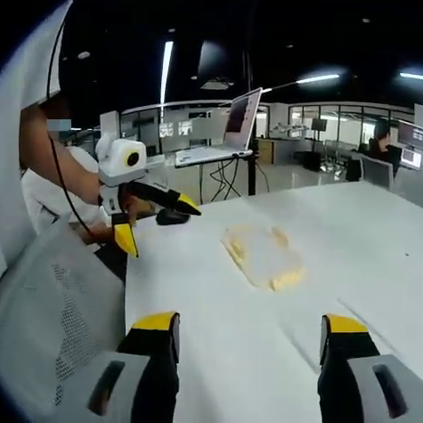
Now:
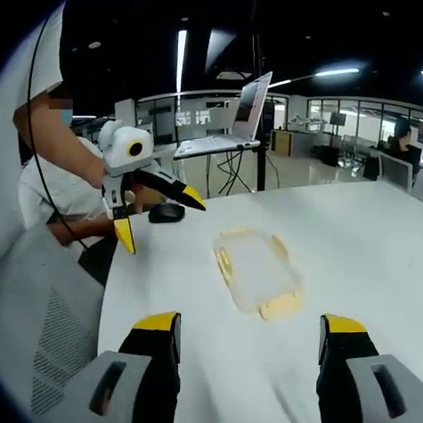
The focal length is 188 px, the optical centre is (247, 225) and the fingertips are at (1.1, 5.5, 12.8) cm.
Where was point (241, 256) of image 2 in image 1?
[250, 243]
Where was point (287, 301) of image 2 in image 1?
[292, 277]
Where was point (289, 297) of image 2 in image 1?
[294, 274]
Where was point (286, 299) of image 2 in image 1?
[291, 276]
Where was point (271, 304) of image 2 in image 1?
[280, 277]
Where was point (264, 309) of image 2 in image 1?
[276, 282]
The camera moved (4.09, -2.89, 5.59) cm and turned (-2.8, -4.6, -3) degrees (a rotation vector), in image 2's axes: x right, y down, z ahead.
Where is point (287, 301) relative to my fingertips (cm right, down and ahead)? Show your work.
Match in image 1: (292, 277)
Lens distortion: too large to triangulate
Estimated depth: about 23.7 cm
Right of the camera: about 5.4 cm
Down from the camera: about 10.4 cm
Offset = (right, down, depth) - fingertips = (5.4, 10.4, 23.7) - (1.1, 5.5, 12.8) = (4.3, 4.9, 10.9) cm
If I closed now, would that point be between the fingertips? no
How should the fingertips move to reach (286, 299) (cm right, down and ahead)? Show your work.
Match in image 1: (291, 276)
Lens distortion: too large to triangulate
Estimated depth: about 23.7 cm
Right of the camera: about 5.2 cm
Down from the camera: about 10.1 cm
Offset = (right, down, depth) - fingertips = (5.2, 10.1, 23.7) - (1.1, 5.5, 12.8) = (4.1, 4.6, 10.9) cm
If I closed now, would that point be between the fingertips? no
